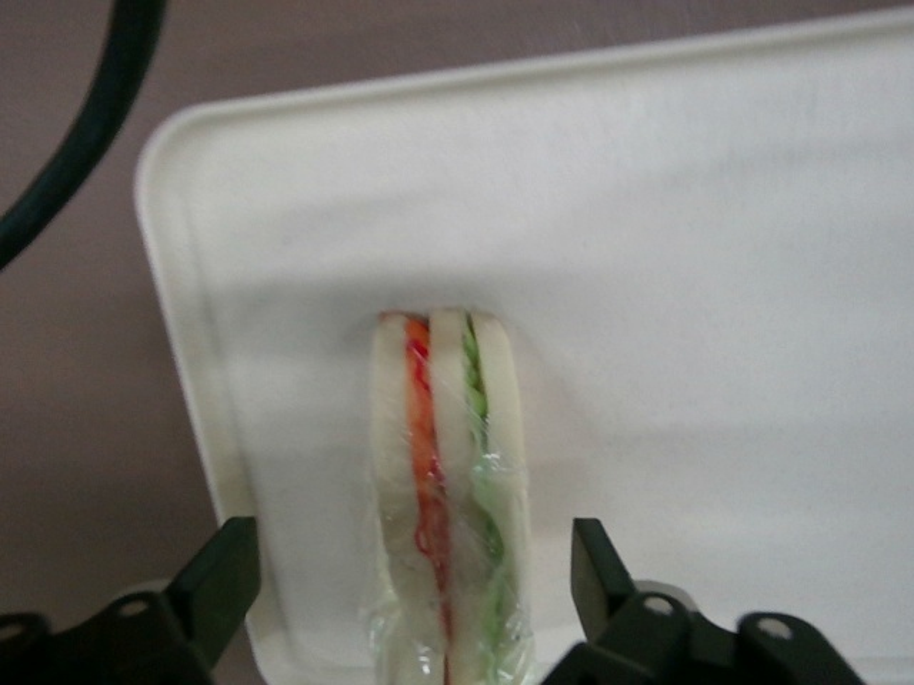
(1) Quick one: lateral offset from the jaws to the sandwich at <446, 487>? Reply in plain English.
Solution: To be in line with the sandwich at <446, 487>, the fingertips should slide 8 mm right.
(2) left shift needed to align gripper with the cream tray at <714, 214>?
Solution: no
(3) Up or down in the image to point at the cream tray at <714, 214>? Reply in plain English.
Solution: The gripper, to aim squarely at the cream tray at <714, 214>, must move in the image up.
(4) Along the hand's up/down axis, how far is the sandwich at <446, 487> from the gripper's pointing line? Reply in plain English.
Solution: According to the wrist camera, the sandwich at <446, 487> sits relative to the claw's center line at 11 mm up.
(5) After going 20 mm forward, am I still short of the cream tray at <714, 214>?
Solution: yes
